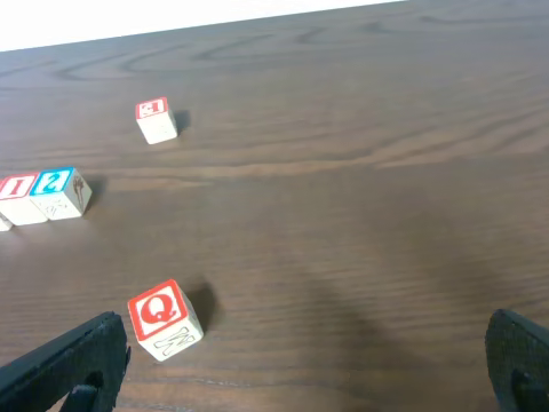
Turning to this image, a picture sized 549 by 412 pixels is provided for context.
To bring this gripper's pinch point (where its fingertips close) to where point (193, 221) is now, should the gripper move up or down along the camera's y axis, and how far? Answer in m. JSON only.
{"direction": "up", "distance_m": 0.022}

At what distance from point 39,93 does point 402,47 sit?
45.8 centimetres

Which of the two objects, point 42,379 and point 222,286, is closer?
point 42,379

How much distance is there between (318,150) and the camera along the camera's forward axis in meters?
0.333

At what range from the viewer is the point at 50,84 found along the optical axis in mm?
503

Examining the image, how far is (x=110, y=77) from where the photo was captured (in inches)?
19.37

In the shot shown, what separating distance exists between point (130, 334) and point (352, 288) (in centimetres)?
14.6

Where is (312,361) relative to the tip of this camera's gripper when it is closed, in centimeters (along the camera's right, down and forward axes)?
(1.6, 5.5, 11.9)

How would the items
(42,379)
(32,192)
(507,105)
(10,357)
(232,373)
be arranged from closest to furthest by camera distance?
(42,379)
(232,373)
(10,357)
(32,192)
(507,105)

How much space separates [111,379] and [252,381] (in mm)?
134

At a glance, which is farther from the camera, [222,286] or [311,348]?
[222,286]

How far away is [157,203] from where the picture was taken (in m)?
0.321

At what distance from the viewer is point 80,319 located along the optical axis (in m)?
0.259

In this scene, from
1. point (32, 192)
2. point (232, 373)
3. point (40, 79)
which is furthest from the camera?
point (40, 79)

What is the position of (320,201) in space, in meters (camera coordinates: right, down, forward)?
(0.037, -0.003, 0.292)

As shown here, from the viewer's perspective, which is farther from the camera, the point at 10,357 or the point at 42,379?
the point at 10,357

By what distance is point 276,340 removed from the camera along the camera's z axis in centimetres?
22.6

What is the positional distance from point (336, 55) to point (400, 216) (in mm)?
259

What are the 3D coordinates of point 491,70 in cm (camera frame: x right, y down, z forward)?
(23.0, -14.4, 37.6)

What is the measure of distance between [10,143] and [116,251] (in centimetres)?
23.2

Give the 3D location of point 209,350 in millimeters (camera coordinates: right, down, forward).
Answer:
(-39, 88, 229)

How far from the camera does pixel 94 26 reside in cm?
60.0

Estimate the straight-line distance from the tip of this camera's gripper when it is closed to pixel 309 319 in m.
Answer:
0.142

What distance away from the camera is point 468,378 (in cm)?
19.3

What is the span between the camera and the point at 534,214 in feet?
0.825

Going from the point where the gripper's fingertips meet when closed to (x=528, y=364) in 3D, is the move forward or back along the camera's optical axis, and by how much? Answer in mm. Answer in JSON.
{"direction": "back", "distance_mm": 23}

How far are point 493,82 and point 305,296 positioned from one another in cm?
30.0
